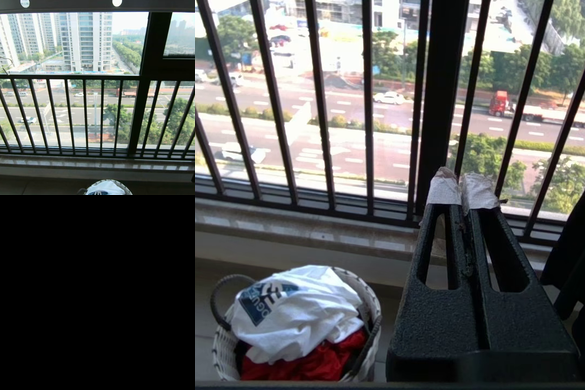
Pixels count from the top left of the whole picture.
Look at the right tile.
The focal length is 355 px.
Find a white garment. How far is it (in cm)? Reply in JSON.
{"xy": [298, 308], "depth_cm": 77.0}
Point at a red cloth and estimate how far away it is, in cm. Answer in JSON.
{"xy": [309, 362], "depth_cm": 75.0}
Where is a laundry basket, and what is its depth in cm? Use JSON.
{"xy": [368, 315], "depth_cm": 90.7}
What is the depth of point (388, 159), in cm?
107.9
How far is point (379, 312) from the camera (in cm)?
88.1
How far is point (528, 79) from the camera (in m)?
0.837
